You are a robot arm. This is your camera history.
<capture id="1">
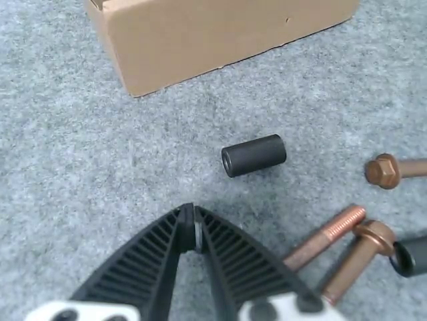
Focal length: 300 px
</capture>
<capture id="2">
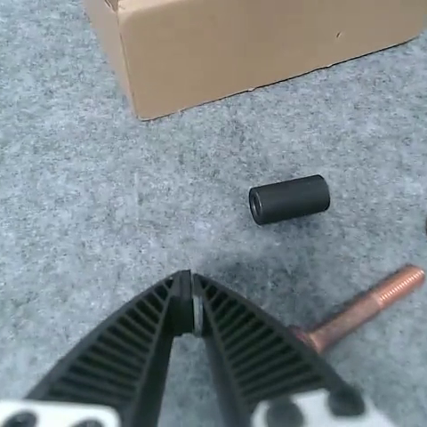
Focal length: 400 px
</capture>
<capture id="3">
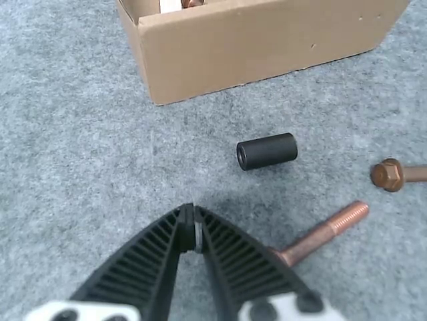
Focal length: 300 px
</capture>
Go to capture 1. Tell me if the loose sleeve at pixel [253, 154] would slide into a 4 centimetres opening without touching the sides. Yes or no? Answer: yes
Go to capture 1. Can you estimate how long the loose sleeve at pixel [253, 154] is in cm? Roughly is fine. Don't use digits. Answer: four centimetres
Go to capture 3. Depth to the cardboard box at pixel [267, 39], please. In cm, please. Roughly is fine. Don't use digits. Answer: nineteen centimetres
